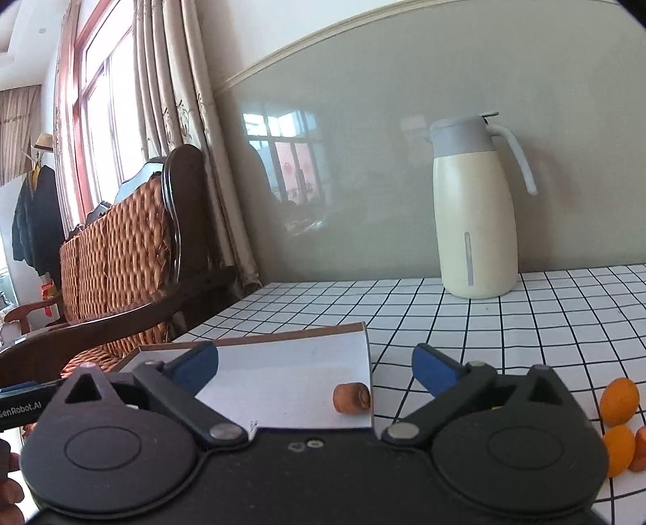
2cm wide hole, the brown carrot stub at (351, 398) pass or not
Answer yes or no.
Answer:
no
Determine the distance from the cream thermos jug at (472, 197) to the grey lid at (456, 135). Report lengths in centimetres.
Answer:
9.1
Do you think the brown carrot stub at (351, 398) or the grey lid at (456, 135) is closer to the camera?
Answer:
brown carrot stub
How far away from the viewer does the cream thermos jug at (472, 197) sit (centimetres)?
Answer:
37.4
